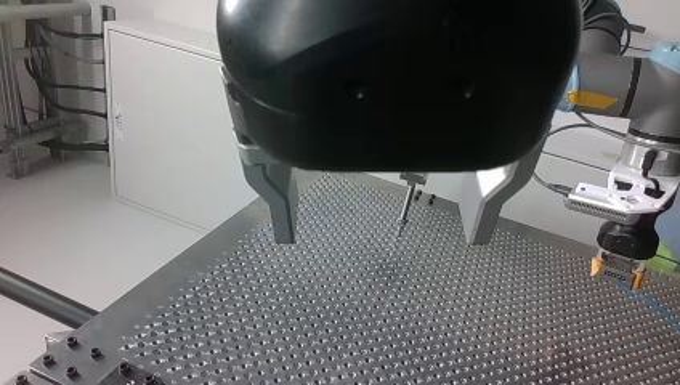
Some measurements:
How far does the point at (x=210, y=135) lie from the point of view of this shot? 177.8 cm
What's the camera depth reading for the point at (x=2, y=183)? 208.7 cm
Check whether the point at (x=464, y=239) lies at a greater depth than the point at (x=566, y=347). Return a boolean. true
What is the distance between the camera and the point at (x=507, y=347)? 64.8 cm
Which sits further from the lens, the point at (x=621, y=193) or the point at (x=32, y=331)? the point at (x=32, y=331)
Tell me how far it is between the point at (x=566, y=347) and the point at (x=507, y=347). 9.2 cm
